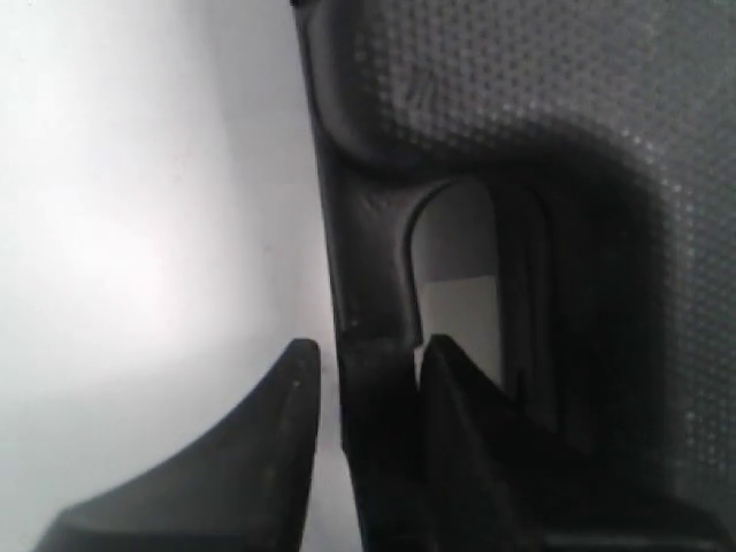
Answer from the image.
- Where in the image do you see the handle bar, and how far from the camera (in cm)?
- (368,265), 10.0 cm
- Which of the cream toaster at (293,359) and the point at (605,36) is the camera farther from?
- This image doesn't seem to have a cream toaster in it.
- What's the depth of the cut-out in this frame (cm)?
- 14.2 cm
